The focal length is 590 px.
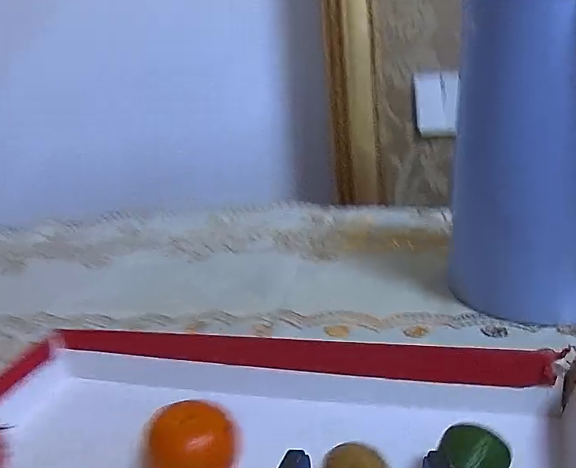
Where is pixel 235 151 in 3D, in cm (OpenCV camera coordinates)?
(-9.4, -14.6, 103.2)

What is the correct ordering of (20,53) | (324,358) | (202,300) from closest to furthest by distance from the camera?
(324,358) → (202,300) → (20,53)

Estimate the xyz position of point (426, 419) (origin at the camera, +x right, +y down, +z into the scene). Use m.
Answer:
(0.069, 0.092, 0.278)

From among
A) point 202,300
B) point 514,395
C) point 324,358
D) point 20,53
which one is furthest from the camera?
point 20,53

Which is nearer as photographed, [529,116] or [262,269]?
[529,116]

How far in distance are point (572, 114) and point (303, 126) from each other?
0.705 meters

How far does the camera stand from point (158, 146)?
1.041 meters

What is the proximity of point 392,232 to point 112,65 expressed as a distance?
672 mm

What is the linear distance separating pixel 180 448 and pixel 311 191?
0.820 meters

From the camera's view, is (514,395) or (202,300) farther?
(202,300)

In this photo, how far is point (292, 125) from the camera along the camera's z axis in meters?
1.012

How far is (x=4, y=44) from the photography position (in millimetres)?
1007

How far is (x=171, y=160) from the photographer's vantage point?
104.5cm

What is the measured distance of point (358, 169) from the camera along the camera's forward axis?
91.5cm

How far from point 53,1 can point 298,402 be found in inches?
38.09

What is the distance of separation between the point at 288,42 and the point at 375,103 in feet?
0.655

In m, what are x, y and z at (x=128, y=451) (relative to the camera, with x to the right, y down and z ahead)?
(-0.086, 0.109, 0.283)

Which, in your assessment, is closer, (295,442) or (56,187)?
(295,442)

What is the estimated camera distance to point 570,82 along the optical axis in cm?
32.7

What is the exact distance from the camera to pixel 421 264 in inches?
19.52

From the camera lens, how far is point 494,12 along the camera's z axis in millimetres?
347

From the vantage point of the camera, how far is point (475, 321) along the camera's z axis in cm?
38.4

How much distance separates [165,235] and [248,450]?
41.7 cm
